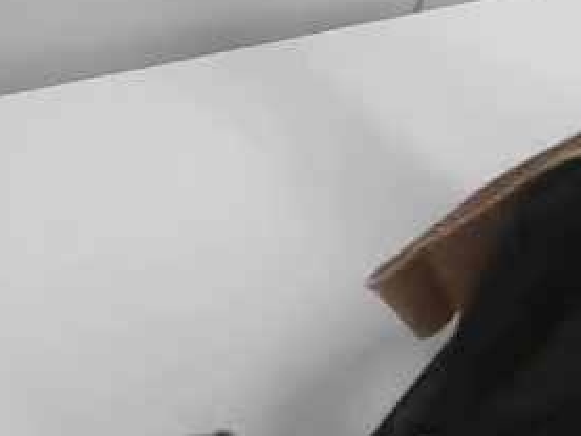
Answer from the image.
From the camera, how far is the point at (280, 401)? Tell me briefly. Answer: It's 0.351 metres away.
From the camera, how far is the point at (340, 256)? Tell me briefly. Answer: It's 0.410 metres away.
From the camera, how far is the point at (273, 349)? Tell me briefly. Answer: It's 0.367 metres away.
